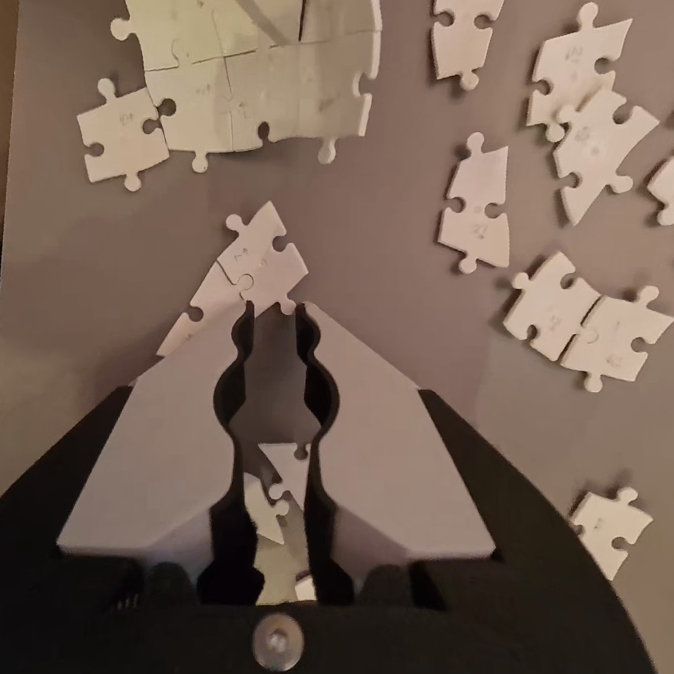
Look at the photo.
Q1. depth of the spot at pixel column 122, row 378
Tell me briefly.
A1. 154 mm, roughly.

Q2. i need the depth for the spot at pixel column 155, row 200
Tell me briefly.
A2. Maybe 151 mm.

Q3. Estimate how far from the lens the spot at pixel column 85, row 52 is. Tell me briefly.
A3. 143 mm.

